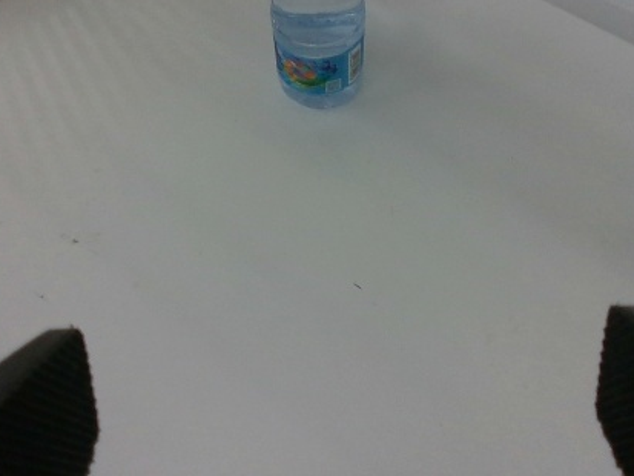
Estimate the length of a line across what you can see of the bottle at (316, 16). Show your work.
Actual size ≈ 6.6 cm
Edges: (270, 16), (364, 16)
Apparent size = 364 - 270 = 94 px
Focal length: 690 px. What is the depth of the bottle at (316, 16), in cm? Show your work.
Distance = focal length × actual size / apparent size = 690 × 6.6 / 94 = 48.4 cm
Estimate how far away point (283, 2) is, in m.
0.456
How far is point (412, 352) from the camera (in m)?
0.439
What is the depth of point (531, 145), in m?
0.524
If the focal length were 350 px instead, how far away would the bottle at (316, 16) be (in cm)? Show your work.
Distance = focal length × actual size / apparent size = 350 × 6.6 / 94 = 24.6 cm
